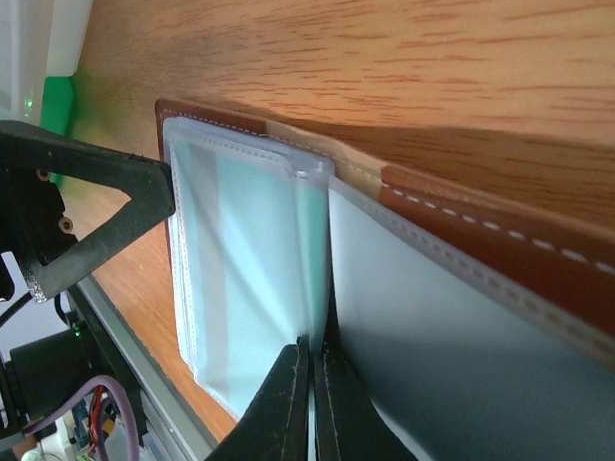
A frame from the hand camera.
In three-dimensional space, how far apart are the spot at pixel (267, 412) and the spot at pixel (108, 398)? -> 12.5 in or so.
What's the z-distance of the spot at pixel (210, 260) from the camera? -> About 4.6 in.
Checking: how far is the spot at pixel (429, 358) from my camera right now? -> That's 2.7 in.
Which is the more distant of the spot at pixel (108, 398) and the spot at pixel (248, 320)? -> The spot at pixel (108, 398), I'd say.
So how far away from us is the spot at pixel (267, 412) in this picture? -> 2.4 in from the camera.
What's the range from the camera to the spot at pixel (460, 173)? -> 2.4 in, roughly.
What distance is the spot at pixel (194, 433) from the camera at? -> 9.3 in, roughly.
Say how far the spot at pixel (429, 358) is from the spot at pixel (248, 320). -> Around 2.2 in.
